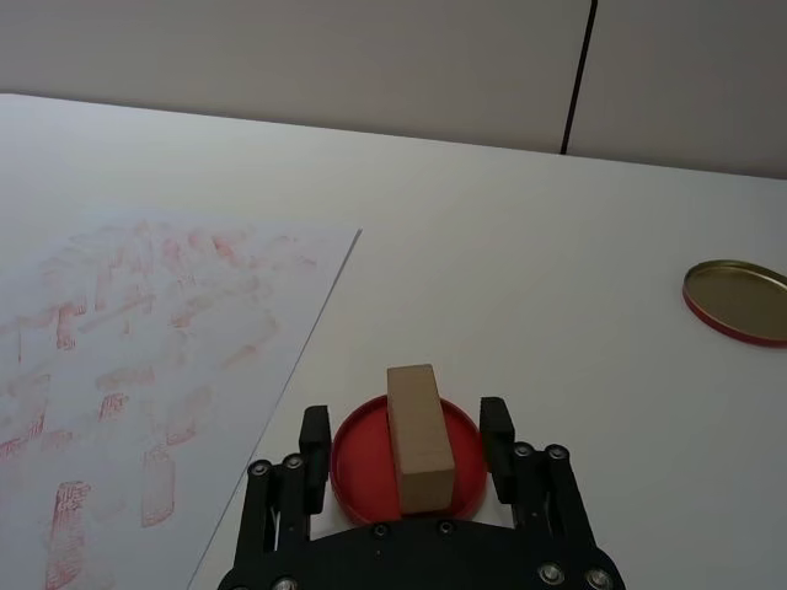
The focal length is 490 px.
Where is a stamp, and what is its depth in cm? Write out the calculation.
Pixel: (418, 446)
Opposite edges: (392, 443), (447, 435)
Apparent size = √((447 − 392)² + (443 − 435)²) = 56 px
Actual size ≈ 1.9 cm
Depth = focal length × actual size ÷ apparent size = 490 × 1.9 ÷ 56 = 16.6 cm
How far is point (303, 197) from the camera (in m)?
0.36
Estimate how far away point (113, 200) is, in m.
0.37
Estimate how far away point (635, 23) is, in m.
0.33
